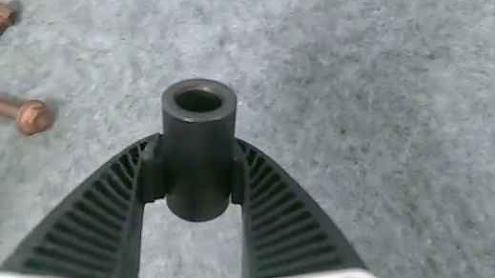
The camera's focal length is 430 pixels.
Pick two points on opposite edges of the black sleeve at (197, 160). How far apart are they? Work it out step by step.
True span: about 4.1 cm
Edge pixels: (196, 221), (199, 78)
Span in pixels = sqrt((199 - 196)^2 + (221 - 78)^2) = 143 px
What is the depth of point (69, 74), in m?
0.265
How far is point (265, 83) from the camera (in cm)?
23.1
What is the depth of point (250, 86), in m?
0.233
